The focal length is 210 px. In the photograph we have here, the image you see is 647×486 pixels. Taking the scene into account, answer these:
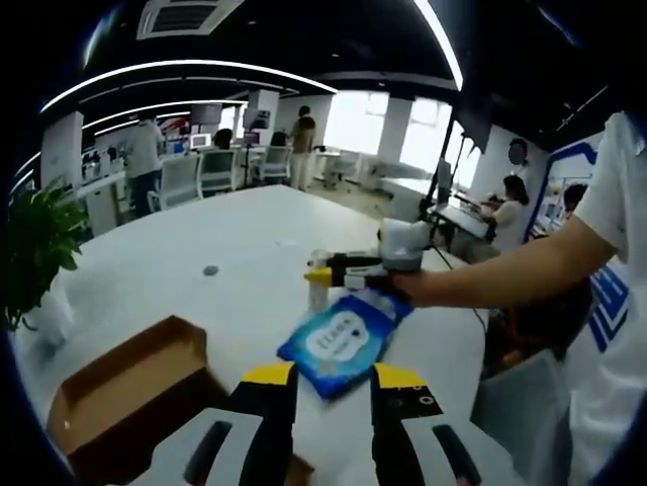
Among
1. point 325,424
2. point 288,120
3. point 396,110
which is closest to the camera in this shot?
point 325,424

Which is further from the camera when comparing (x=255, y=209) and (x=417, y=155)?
(x=417, y=155)

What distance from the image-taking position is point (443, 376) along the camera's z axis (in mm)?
312

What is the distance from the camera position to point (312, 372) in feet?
0.855

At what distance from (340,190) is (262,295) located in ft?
14.254

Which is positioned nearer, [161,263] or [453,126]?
[161,263]

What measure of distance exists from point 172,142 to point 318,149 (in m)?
3.924

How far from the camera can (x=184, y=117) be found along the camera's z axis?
4.189 metres

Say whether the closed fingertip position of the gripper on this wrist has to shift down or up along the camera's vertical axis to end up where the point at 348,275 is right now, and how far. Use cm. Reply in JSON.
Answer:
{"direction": "up", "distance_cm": 3.1}

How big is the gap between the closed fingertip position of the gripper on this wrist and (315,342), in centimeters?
19.2

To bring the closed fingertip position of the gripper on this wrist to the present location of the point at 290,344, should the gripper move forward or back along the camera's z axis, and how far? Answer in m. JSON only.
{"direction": "forward", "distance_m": 0.167}

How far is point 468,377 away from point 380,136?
5.309m

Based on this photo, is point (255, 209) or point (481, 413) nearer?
point (481, 413)

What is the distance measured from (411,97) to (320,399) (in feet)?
18.353

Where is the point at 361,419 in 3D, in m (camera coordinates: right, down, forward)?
(0.038, 0.218, 0.240)

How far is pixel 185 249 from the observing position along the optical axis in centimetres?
50.0

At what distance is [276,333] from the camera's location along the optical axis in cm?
34.8

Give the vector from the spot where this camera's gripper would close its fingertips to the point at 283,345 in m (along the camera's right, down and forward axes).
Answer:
(-0.071, 0.069, 0.163)

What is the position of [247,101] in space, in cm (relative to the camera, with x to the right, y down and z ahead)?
(-272.4, -504.3, 483.9)

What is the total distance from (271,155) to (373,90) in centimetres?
347.9

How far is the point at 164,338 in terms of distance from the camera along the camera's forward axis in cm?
25.0

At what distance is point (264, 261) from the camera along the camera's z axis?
1.702ft

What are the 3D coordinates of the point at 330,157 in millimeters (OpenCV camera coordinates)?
(-98, -2411, 4450)

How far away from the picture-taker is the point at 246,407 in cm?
6.1

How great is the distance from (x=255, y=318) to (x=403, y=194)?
7.486 ft

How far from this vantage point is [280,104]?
208.54 inches

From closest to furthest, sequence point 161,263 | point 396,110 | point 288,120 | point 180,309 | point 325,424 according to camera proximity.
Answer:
point 325,424
point 180,309
point 161,263
point 396,110
point 288,120
